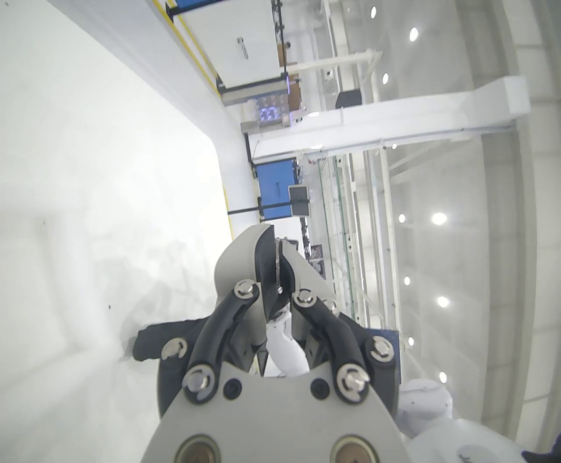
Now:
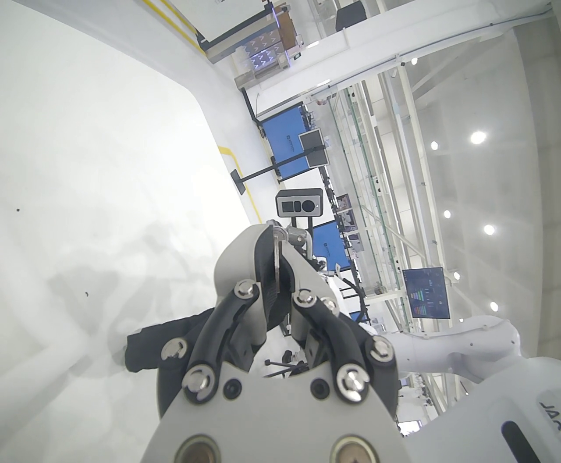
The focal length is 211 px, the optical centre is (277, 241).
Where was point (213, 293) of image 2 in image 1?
[200, 312]
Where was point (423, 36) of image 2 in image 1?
[404, 128]
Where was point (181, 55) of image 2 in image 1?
[199, 92]
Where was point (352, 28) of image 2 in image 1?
[348, 109]
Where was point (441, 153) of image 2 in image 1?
[407, 226]
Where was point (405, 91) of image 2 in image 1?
[383, 168]
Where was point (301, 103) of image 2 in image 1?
[295, 158]
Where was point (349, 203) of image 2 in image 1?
[321, 253]
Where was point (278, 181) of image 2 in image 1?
[259, 220]
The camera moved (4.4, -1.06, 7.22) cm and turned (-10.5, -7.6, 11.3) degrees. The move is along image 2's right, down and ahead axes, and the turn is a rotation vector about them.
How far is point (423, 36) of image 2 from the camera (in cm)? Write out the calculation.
Match in image 1: (404, 128)
Lens distortion: too large to triangulate
Estimated depth ≈ 310.9 cm
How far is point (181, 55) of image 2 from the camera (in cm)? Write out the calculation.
Match in image 1: (199, 92)
Lens distortion: too large to triangulate
Estimated depth ≈ 221.8 cm
